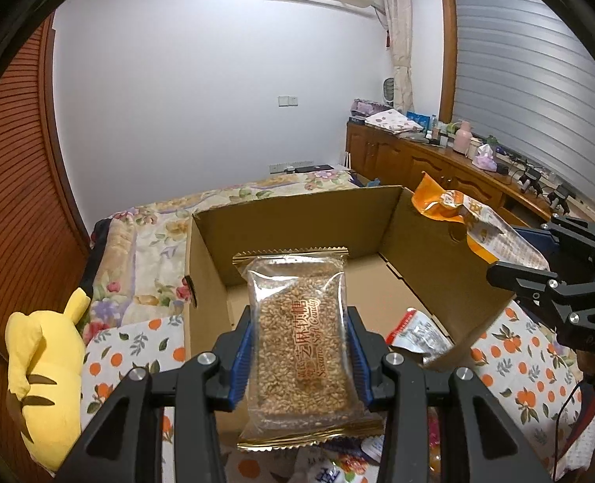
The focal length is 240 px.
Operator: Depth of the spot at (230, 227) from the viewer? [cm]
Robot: 28.6 cm
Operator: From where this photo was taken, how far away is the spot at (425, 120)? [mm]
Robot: 1535 mm
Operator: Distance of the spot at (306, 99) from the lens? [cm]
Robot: 178.1 cm
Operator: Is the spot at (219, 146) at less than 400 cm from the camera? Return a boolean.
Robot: true
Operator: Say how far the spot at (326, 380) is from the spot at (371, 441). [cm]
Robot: 13.8 cm
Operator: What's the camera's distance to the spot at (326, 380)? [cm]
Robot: 9.0 cm
